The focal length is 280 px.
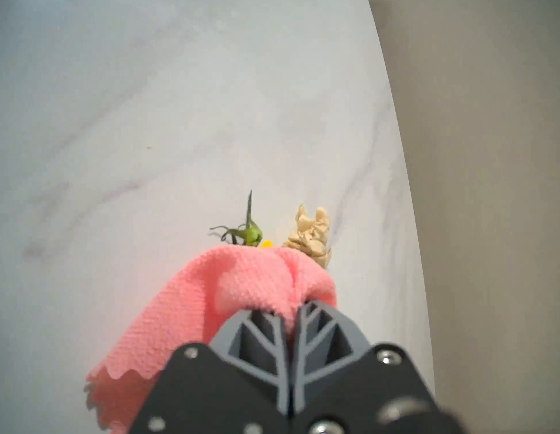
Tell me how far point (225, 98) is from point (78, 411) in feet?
0.632

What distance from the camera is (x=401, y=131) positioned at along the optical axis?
83.9 cm

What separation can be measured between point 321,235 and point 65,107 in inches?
6.88

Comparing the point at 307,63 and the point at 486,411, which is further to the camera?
the point at 486,411

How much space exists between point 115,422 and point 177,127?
0.149 m

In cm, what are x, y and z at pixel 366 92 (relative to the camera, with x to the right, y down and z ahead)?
(15.6, -22.8, 49.2)

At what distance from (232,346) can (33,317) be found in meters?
0.079

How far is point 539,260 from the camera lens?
681 mm

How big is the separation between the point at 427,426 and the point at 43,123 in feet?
0.512

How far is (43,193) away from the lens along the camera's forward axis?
0.100 metres

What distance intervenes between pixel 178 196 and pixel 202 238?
0.090ft

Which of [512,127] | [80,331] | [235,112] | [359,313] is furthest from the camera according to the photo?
[512,127]

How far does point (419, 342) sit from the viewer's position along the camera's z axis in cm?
61.3

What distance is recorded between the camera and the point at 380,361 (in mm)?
66

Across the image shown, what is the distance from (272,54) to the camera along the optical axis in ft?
0.815

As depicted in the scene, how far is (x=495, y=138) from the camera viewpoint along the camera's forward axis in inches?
27.42

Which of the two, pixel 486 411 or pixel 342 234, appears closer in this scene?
pixel 342 234

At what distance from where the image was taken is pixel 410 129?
824mm

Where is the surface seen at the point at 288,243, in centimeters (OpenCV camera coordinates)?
(0.6, 2.0, 21.6)

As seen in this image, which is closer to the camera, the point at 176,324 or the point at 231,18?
the point at 176,324

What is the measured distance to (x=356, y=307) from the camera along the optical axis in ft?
1.076

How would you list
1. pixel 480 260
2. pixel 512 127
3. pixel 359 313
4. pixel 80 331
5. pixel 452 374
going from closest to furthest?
1. pixel 80 331
2. pixel 359 313
3. pixel 512 127
4. pixel 480 260
5. pixel 452 374

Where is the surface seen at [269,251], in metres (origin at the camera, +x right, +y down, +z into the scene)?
(-0.005, 0.014, 0.119)
